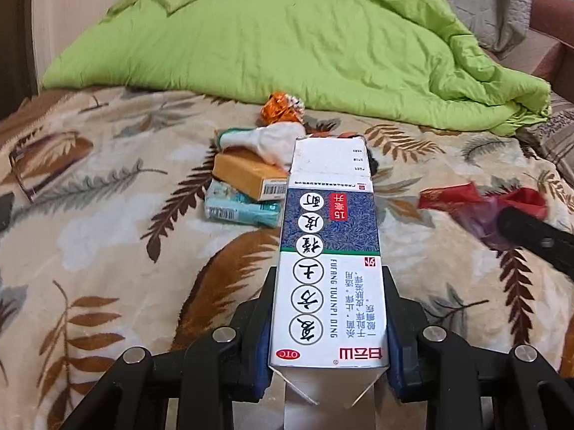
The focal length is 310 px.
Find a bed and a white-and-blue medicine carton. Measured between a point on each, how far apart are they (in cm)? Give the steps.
Bed: pixel (82, 263), depth ≈ 20.3 cm
White-and-blue medicine carton: pixel (329, 263), depth ≈ 9.7 cm
Gap across the image ≈ 22.3 cm
Depth gap = 20.3 - 9.7 = 10.6 cm
Distance = √(gap across the image² + depth gap²) = √(22.3² + 10.6²) = 24.7 cm
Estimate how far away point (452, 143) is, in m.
0.59
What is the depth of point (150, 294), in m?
0.20
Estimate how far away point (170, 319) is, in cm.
19.4
